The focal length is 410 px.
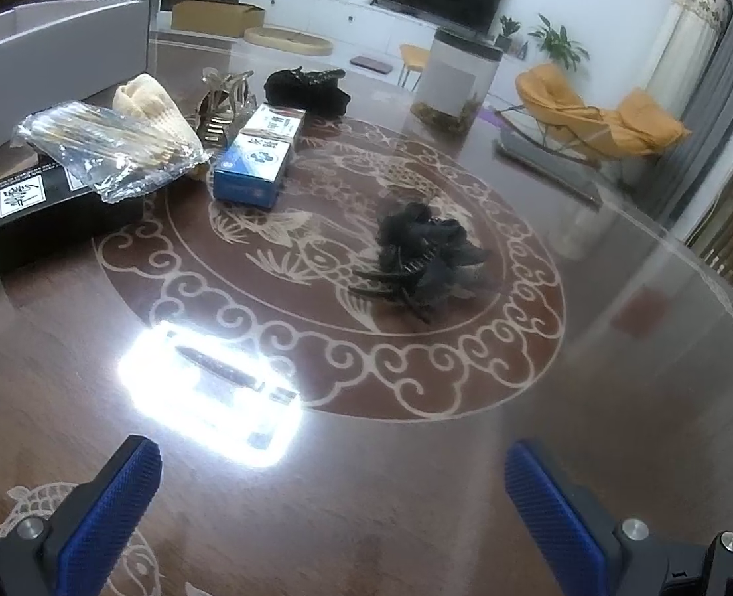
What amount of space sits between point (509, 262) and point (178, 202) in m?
0.253

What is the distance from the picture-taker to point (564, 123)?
66.60 inches

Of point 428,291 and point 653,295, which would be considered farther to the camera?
point 653,295

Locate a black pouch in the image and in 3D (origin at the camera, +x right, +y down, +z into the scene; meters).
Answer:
[307, 89], at (-0.054, -0.206, 0.363)

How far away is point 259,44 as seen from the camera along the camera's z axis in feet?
7.847

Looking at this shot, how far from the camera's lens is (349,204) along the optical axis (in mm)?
304

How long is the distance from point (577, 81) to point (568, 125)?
112.4 cm

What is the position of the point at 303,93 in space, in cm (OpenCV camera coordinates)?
(-5.8, -20.1, 36.2)

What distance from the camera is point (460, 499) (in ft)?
0.567

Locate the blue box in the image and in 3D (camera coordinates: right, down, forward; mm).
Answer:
(261, 156), at (-73, -102, 273)

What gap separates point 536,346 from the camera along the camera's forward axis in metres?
0.259

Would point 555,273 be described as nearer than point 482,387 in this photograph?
No

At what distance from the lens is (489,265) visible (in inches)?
11.99

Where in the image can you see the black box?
[52, 212]

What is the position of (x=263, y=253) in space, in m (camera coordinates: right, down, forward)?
(-0.063, -0.027, 0.243)

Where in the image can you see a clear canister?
(453,79)

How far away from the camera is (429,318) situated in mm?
247

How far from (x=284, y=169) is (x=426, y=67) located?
0.278m

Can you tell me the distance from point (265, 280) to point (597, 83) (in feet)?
10.197

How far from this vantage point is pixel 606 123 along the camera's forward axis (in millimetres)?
1553

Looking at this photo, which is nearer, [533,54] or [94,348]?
[94,348]
